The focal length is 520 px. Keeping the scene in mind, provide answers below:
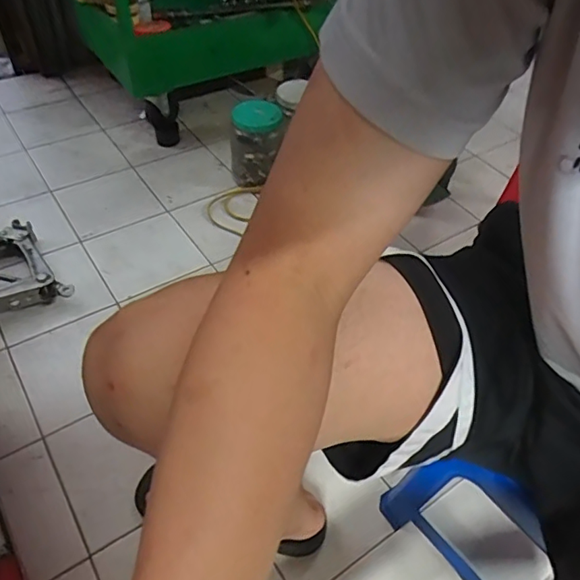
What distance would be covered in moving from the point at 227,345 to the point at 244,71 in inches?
49.58

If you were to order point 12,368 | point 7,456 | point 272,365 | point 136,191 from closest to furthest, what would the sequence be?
point 272,365 → point 7,456 → point 12,368 → point 136,191

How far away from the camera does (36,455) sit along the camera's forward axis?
2.522 feet

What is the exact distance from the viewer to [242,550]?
237 millimetres

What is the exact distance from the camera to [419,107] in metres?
0.212

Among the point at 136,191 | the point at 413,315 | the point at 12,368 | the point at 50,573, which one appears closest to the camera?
the point at 413,315

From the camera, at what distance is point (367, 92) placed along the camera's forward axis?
0.216 meters

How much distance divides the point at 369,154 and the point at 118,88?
1462 millimetres

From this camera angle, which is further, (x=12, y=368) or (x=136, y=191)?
(x=136, y=191)

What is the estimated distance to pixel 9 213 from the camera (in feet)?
3.678

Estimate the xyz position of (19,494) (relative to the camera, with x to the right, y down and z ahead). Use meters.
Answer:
(-0.377, 0.284, 0.725)

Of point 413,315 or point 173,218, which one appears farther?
point 173,218

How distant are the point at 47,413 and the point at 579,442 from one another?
2.403ft

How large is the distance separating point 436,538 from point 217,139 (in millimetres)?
1032

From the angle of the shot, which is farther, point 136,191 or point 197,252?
point 136,191

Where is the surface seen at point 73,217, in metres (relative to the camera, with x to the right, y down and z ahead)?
(-0.456, -0.153, 1.097)

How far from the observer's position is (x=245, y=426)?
9.43 inches

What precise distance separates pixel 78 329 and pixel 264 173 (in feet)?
1.696

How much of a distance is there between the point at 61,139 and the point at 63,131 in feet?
0.097

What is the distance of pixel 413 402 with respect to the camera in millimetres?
385

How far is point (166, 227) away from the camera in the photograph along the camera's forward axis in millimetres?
1110

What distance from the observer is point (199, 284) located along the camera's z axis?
0.343m

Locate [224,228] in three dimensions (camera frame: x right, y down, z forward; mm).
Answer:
(-140, -133, 1121)
